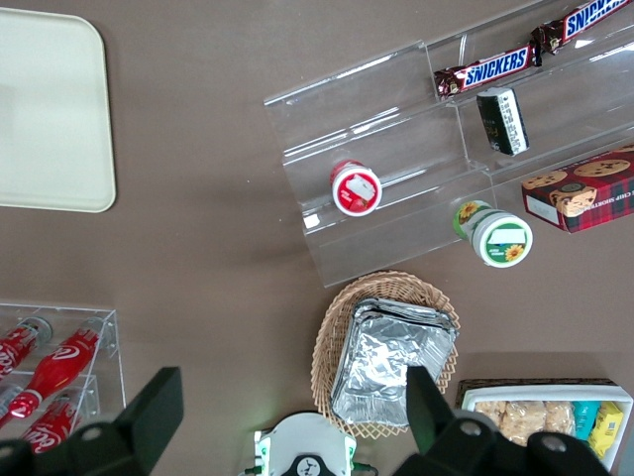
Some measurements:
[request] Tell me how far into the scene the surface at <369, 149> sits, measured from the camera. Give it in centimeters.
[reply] 56.1 cm.
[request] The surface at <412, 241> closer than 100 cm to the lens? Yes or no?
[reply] Yes.
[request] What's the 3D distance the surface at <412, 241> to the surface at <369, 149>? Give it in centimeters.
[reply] 14.8 cm.
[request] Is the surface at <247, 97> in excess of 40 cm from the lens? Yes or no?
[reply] Yes.
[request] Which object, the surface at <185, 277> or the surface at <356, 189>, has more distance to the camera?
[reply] The surface at <185, 277>.
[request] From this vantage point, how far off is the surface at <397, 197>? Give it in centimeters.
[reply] 58.2 cm.
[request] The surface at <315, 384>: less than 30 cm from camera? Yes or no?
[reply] No.
